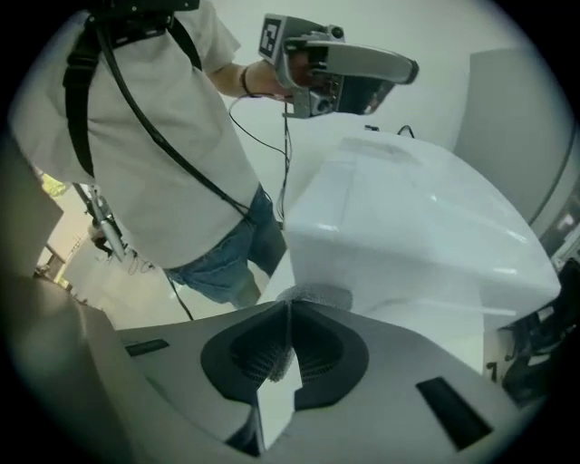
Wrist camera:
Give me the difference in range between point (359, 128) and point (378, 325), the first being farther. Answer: My estimate is 61.3 centimeters.
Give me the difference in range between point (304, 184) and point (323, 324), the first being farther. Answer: My estimate is 109.1 centimeters.
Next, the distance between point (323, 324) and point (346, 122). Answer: Roughly 102.5 centimeters in a straight line.
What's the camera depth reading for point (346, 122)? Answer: That's 69.7 centimeters.
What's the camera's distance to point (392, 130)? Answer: 60.1 centimeters, roughly.
